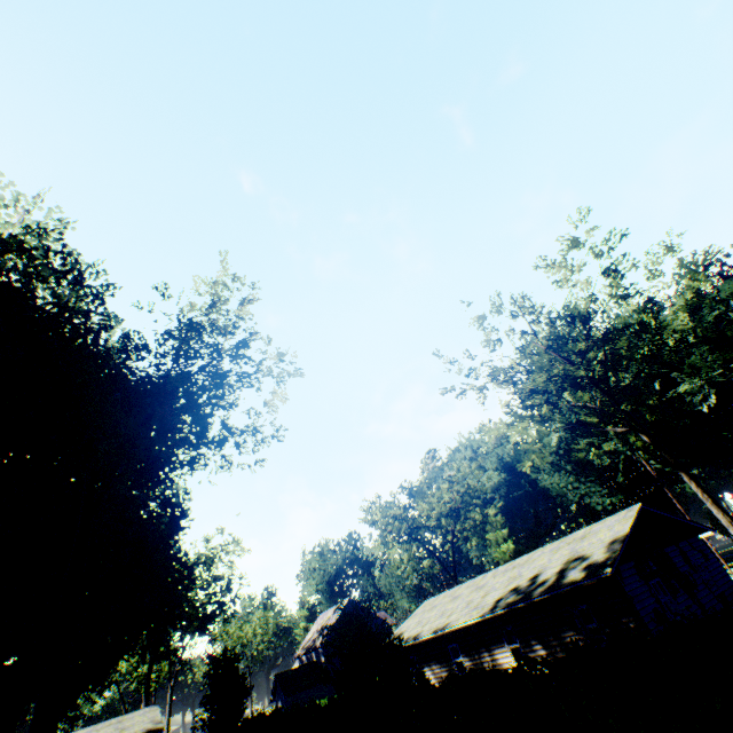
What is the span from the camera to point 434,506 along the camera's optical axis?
150ft

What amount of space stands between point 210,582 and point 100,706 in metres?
62.3

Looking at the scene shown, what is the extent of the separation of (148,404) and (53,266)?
1008 cm

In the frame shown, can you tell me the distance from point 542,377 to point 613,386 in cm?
3219

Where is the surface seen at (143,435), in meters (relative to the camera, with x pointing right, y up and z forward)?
(-10.01, -3.11, 16.47)

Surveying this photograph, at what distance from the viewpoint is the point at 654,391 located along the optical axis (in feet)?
162

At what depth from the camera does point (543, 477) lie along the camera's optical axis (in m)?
66.1

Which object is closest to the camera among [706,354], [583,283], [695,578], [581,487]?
[695,578]

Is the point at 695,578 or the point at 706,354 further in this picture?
the point at 706,354

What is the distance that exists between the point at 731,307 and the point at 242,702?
70186 millimetres

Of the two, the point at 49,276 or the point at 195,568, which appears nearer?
the point at 49,276

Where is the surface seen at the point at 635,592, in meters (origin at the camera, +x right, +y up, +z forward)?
(11.75, -9.89, 16.03)

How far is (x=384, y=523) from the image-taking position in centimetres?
4562

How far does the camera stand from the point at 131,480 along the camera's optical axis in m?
24.9

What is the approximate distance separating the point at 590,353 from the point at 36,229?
38.8m

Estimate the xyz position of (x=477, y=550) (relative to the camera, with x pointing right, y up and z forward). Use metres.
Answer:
(23.24, -38.65, 77.06)

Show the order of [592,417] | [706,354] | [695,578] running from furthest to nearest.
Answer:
[706,354] > [592,417] > [695,578]

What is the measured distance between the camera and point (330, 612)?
2163 inches

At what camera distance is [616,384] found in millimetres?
52594

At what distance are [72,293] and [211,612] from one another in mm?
50862

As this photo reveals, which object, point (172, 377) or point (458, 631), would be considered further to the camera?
point (458, 631)

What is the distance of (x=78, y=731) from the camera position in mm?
35094

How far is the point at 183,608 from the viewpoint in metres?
35.2
